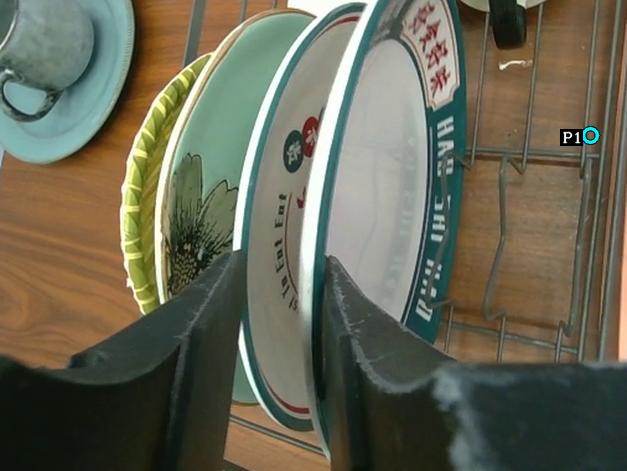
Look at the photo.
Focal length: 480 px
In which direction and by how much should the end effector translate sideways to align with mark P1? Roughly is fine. 18 cm right
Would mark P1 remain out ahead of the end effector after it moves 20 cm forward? no
